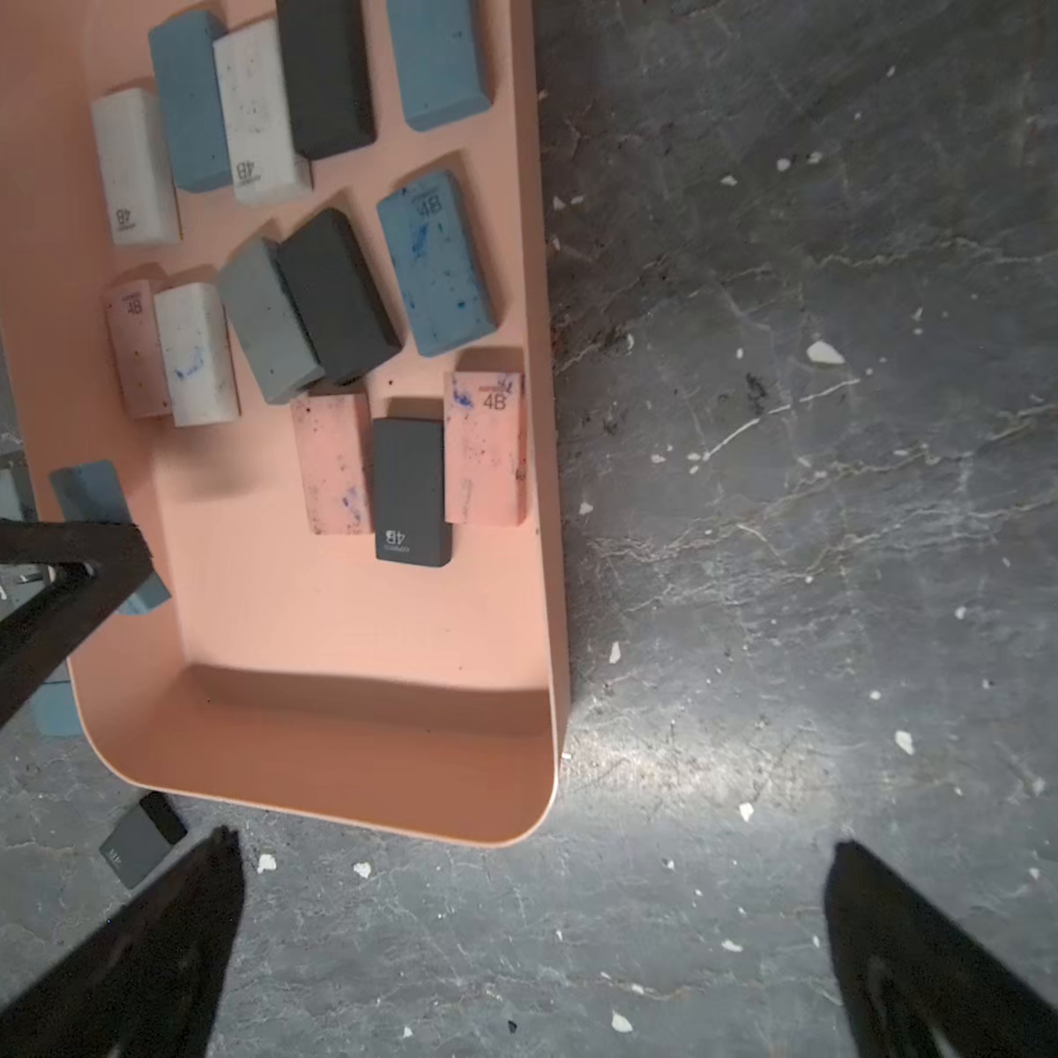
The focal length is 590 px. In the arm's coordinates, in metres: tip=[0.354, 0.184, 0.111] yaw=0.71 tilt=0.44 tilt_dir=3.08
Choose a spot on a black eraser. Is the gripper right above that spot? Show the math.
Black eraser: pixel (409, 504)
Spot straight below the gripper: (647, 645)
Error right in the image ≈ -0.077 m
Error up in the image ≈ 0.040 m
Image right, in the arm's axes = (cos(yaw), sin(yaw)) = (cos(0.71), sin(0.71)) = (0.758, 0.652)
Image up, in the arm's axes = (-sin(yaw), cos(yaw)) = (-0.652, 0.758)
Move = error right · image right + error up · image up = -0.077 · (0.758, 0.652) + 0.040 · (-0.652, 0.758) = (-0.084, -0.020) m
Target = tip + move = (0.354, 0.184) + (-0.084, -0.020) = (0.270, 0.164) m
Distance to move = √((-0.084)² + (-0.020)²) = 0.086 m
Lined up (within 0.02 m)? 0.086 ≥ 0.02, so no
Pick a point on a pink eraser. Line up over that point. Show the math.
Pink eraser: pixel (486, 394)
Spot straight below the gripper: (647, 645)
Error right in the image ≈ -0.049 m
Error up in the image ≈ 0.074 m
Image right, in the arm's axes = (cos(yaw), sin(yaw)) = (cos(0.71), sin(0.71)) = (0.758, 0.652)
Image up, in the arm's axes = (-sin(yaw), cos(yaw)) = (-0.652, 0.758)
Move = error right · image right + error up · image up = -0.049 · (0.758, 0.652) + 0.074 · (-0.652, 0.758) = (-0.085, 0.024) m
Target = tip + move = (0.354, 0.184) + (-0.085, 0.024) = (0.269, 0.208) m
Distance to move = √((-0.085)² + 0.024²) = 0.088 m
Lined up already (within 0.02 m)? 0.088 ≥ 0.02, so no
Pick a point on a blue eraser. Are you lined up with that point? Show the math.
Blue eraser: pixel (421, 214)
Spot straight below the gripper: (647, 645)
Error right in the image ≈ -0.069 m
Error up in the image ≈ 0.122 m
Image right, in the arm's axes = (cos(yaw), sin(yaw)) = (cos(0.71), sin(0.71)) = (0.758, 0.652)
Image up, in the arm's axes = (-sin(yaw), cos(yaw)) = (-0.652, 0.758)
Move = error right · image right + error up · image up = -0.069 · (0.758, 0.652) + 0.122 · (-0.652, 0.758) = (-0.132, 0.047) m
Target = tip + move = (0.354, 0.184) + (-0.132, 0.047) = (0.222, 0.231) m
Distance to move = √((-0.132)² + 0.047²) = 0.140 m
Lined up (within 0.02 m)? 0.140 ≥ 0.02, so no
